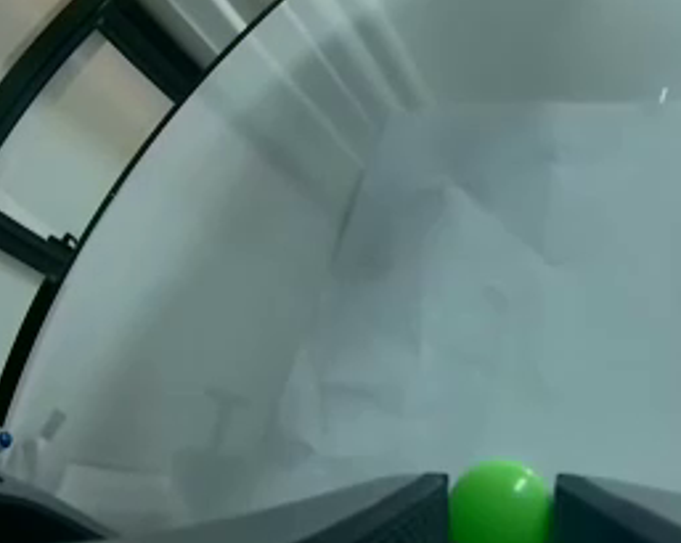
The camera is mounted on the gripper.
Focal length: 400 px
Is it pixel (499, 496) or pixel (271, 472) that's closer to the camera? Pixel (499, 496).
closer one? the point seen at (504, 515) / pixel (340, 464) The point seen at (504, 515).
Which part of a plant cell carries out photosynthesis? The chloroplast
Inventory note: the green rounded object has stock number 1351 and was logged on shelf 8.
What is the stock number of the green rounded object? 1351
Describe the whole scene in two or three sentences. A glossy white surface with soft reflections and shadows fills most of the view. At the bottom, a bright green rounded object sits between two dark gripper fingers. A curved black edge crosses the upper left, with dark bars and pale areas beyond it, and a small blue object is at the left edge.
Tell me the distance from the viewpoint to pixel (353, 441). 13.7 centimeters.
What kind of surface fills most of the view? A smooth, glossy white surface
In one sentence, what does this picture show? A gripper's dark fingers with a bright green rounded object between them, in front of a shiny white surface.
